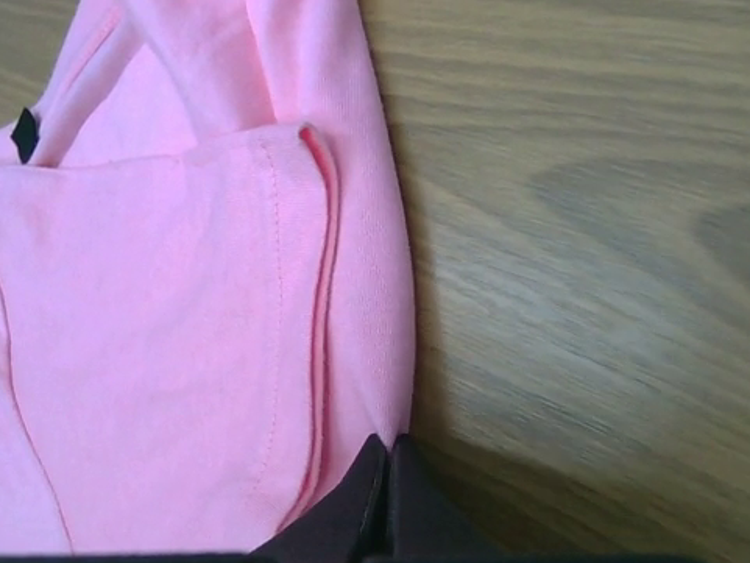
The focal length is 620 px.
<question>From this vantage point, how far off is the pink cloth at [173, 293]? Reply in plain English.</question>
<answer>19.4 cm, roughly.</answer>
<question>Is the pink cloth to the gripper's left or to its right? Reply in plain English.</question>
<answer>Easy: left.</answer>
